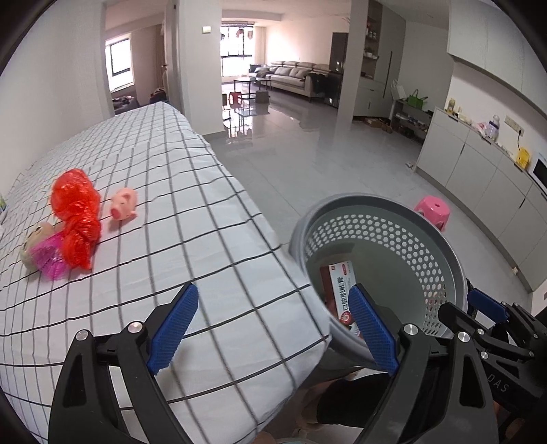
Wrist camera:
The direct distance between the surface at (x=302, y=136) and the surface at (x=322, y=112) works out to 1.5 m.
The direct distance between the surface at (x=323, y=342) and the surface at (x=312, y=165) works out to 1.8 m.
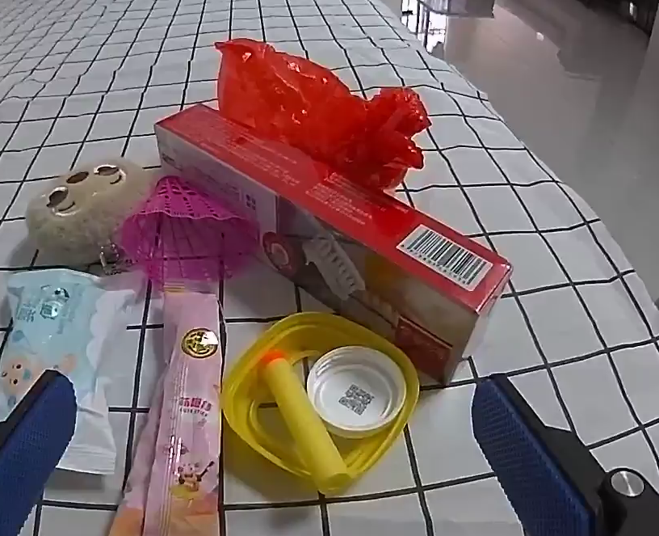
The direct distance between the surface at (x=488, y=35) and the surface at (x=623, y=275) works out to 2.9 m.
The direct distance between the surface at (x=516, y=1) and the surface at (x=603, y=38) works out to 0.8 m.
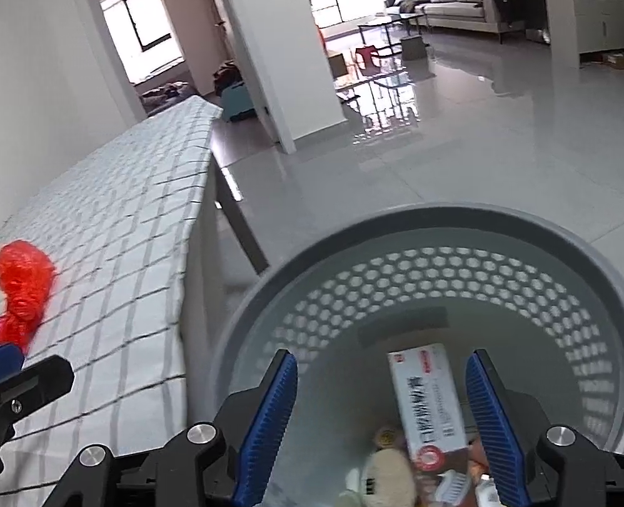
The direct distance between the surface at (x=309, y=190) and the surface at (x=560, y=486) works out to 1.9 m.
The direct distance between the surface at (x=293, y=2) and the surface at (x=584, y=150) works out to 1.8 m.
